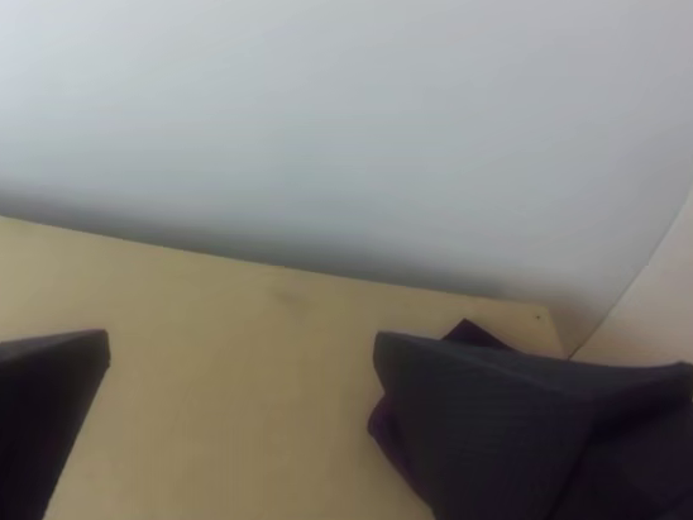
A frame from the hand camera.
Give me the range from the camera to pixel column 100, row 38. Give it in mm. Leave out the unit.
361

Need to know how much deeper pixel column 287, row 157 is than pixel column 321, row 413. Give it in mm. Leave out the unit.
147

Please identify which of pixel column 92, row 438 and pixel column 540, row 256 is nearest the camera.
pixel column 92, row 438

